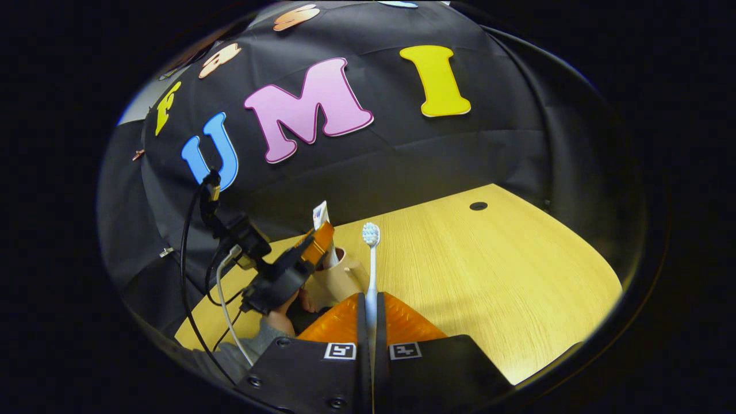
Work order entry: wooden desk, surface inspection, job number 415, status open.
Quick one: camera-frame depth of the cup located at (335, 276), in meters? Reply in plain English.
The depth is 0.280 meters.

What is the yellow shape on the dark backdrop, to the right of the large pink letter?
A letter I

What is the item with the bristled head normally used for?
Cleaning teeth

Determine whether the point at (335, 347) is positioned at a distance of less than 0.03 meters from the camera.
no

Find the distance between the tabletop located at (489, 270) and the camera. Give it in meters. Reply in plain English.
It's about 0.240 meters away.

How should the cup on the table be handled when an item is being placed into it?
Hold the cup steady and lower the item in gently so that the cup does not tip over.

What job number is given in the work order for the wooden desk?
Job number 415

